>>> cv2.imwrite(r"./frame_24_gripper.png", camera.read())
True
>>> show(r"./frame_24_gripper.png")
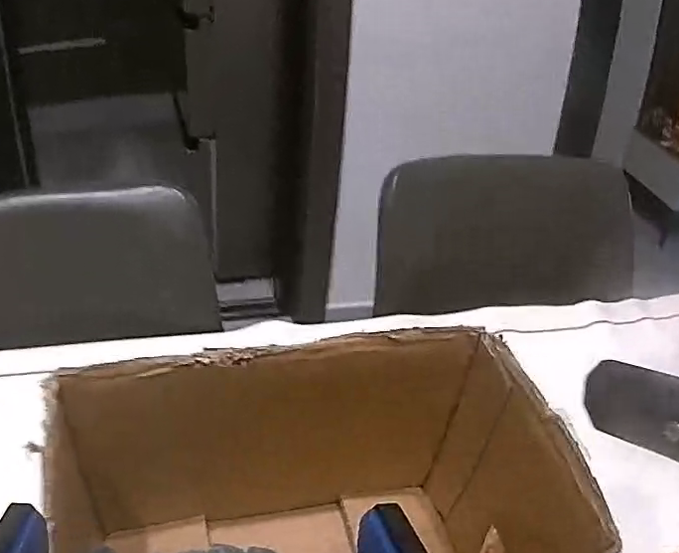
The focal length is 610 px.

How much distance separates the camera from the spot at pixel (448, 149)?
57.4 inches
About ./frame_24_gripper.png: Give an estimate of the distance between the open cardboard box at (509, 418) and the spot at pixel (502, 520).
2.3 inches
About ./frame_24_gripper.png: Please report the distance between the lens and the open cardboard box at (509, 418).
12.3 inches
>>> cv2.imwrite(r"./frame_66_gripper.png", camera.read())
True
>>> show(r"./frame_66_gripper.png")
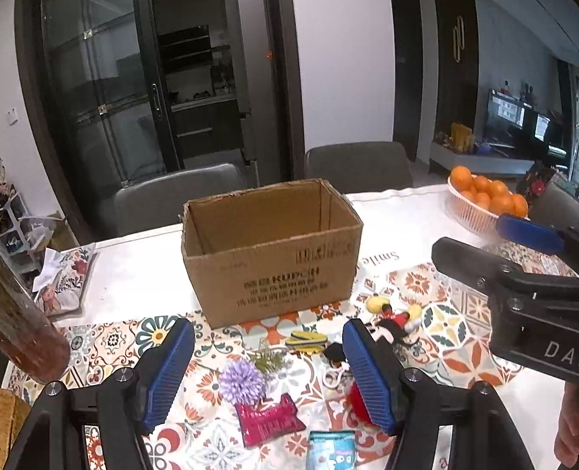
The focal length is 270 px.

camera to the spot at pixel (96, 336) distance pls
14.1 inches
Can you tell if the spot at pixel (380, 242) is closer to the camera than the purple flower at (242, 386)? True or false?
false
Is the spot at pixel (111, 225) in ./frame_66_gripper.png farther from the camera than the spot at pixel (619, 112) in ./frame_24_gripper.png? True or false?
false
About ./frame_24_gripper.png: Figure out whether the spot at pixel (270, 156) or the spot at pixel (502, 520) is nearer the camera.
the spot at pixel (502, 520)
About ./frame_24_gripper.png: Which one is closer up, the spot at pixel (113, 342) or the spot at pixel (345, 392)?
the spot at pixel (345, 392)
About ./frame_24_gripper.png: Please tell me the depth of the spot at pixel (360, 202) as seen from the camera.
58.3 inches
